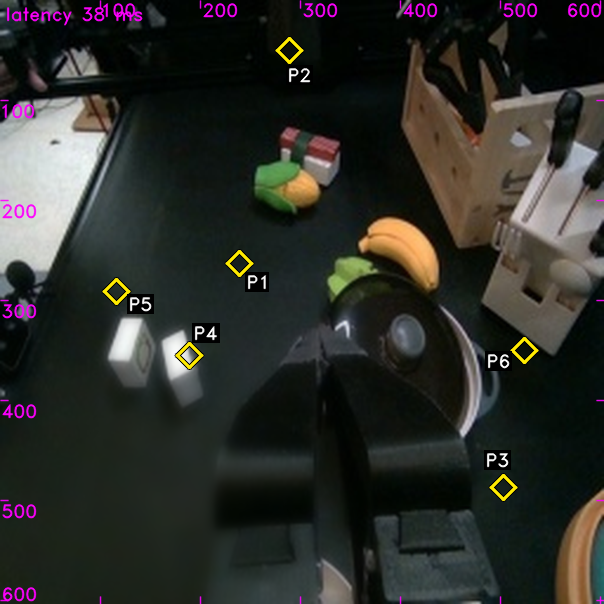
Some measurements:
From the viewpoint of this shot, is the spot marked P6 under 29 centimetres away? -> No.
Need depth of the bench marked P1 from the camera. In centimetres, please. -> Looking through the camera, the bench marked P1 is about 46.1 centimetres away.
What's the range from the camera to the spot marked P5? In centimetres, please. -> The spot marked P5 lies at roughly 44.2 centimetres from the camera.
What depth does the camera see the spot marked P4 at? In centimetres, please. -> The range from the camera to the spot marked P4 is 35.1 centimetres.
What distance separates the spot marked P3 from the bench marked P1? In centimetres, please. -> The spot marked P3 and the bench marked P1 sit about 32.9 centimetres from each other.
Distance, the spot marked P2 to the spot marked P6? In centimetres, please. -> The spot marked P2 and the spot marked P6 sit about 51.4 centimetres from each other.
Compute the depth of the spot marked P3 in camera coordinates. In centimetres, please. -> The camera is separated from the spot marked P3 by 31.6 centimetres.
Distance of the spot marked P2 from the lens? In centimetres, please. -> The scene depth at the spot marked P2 is 64.0 centimetres.
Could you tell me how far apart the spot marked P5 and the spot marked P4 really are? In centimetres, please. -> Taking depth into account, the spot marked P5 and the spot marked P4 are 15.5 centimetres apart.
